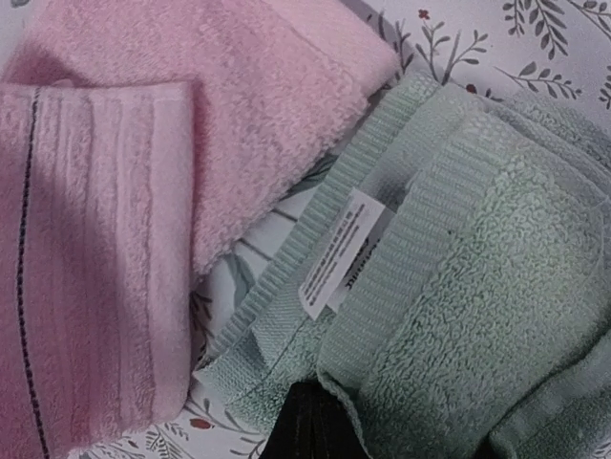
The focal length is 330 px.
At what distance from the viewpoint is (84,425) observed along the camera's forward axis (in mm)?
89

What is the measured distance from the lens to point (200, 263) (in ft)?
0.349

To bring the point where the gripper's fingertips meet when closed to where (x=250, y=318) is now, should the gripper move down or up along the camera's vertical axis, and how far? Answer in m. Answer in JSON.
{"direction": "up", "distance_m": 0.022}

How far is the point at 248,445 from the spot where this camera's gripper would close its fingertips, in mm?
67

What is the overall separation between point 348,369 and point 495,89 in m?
0.098

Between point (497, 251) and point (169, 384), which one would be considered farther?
point (169, 384)

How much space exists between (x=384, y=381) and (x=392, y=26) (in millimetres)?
106

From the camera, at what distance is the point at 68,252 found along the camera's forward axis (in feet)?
0.307

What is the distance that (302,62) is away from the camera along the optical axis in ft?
0.302

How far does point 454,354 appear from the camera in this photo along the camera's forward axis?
0.238ft

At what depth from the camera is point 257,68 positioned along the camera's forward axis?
94mm

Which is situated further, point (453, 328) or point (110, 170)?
point (110, 170)

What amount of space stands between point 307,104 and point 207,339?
93 mm

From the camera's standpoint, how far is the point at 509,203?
0.217ft

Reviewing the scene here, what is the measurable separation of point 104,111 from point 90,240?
4.6cm

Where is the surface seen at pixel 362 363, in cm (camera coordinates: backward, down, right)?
(-7.7, 3.5, 1.4)

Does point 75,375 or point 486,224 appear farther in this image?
point 75,375

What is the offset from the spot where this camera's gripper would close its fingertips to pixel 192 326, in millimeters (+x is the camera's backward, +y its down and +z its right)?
(-24, -14, -46)

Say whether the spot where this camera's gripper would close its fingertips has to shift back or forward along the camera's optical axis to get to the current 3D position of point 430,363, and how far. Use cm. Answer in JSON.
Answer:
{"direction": "back", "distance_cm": 1.9}

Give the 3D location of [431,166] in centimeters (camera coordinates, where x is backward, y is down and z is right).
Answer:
(-7.0, -1.4, 2.9)

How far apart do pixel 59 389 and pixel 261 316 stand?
81 mm

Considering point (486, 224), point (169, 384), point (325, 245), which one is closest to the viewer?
point (486, 224)

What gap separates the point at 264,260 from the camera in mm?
109

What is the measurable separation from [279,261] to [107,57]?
0.101 meters

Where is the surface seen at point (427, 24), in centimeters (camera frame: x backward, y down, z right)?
(-8.8, -6.7, 4.0)

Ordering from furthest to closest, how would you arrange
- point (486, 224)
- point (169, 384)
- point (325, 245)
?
point (169, 384) > point (325, 245) > point (486, 224)

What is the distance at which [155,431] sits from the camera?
0.135 meters
